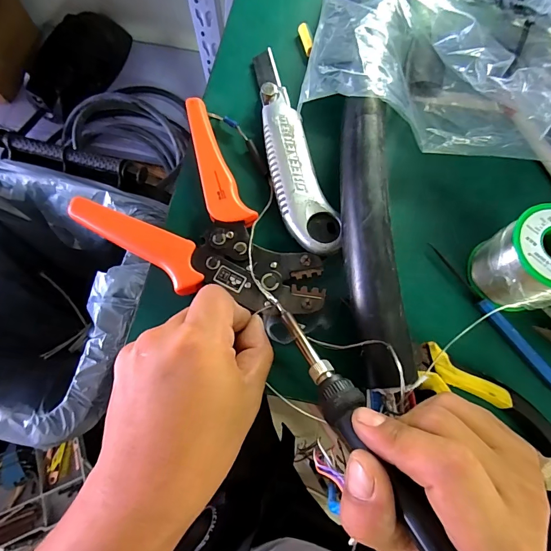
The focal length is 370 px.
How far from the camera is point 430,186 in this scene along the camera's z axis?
0.284m

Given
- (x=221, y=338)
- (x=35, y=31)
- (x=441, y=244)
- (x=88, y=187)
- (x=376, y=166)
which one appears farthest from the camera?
(x=35, y=31)

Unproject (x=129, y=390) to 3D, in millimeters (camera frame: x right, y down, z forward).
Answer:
(-70, 55, 177)

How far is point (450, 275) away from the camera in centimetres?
26.7

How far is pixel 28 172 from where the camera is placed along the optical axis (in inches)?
24.12

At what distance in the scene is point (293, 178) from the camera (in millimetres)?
266

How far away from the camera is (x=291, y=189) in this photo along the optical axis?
0.264 m

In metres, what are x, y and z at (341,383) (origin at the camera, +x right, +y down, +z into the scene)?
(0.034, 0.056, 0.194)

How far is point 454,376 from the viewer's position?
0.768ft

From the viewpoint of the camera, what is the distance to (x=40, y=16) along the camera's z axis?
1.159 m

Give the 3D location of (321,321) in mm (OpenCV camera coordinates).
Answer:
(31, 31, 247)

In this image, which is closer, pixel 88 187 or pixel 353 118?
pixel 353 118

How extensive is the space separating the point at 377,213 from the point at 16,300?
0.789 m

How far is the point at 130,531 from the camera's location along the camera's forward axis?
0.536 feet

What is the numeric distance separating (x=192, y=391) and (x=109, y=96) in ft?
3.703

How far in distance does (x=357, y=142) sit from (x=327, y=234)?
0.209 feet

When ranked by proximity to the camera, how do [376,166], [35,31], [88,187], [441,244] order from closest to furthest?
[376,166], [441,244], [88,187], [35,31]

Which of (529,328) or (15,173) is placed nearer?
(529,328)

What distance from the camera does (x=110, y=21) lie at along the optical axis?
3.720 feet

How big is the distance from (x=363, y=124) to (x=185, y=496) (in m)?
0.244

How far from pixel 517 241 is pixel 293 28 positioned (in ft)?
0.859

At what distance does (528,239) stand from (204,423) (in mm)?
207

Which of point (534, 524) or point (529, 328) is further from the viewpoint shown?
point (529, 328)
